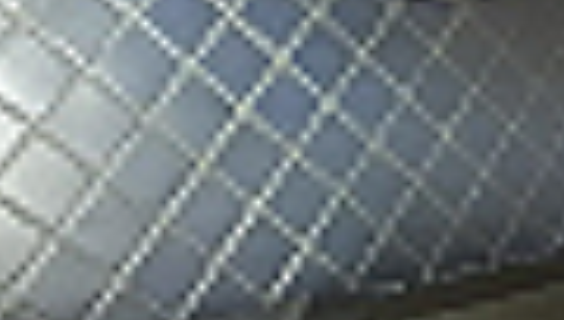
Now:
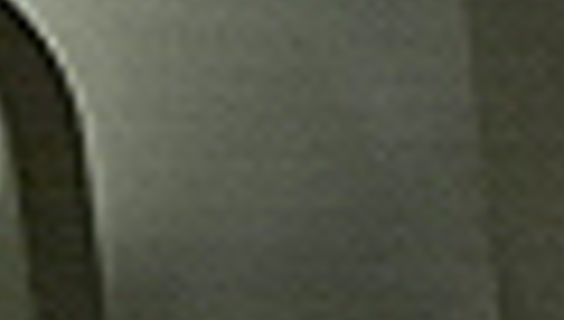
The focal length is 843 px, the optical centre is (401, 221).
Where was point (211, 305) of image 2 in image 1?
out of view
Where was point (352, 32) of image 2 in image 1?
out of view
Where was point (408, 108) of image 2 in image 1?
out of view
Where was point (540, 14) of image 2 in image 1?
out of view
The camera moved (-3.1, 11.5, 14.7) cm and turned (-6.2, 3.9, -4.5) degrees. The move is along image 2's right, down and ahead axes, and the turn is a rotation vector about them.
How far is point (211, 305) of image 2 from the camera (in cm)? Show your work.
In image 1: out of view, so can't triangulate
Depth by eye ≈ 22.0 cm
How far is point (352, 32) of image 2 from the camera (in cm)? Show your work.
In image 1: out of view, so can't triangulate
Depth by eye ≈ 24.7 cm
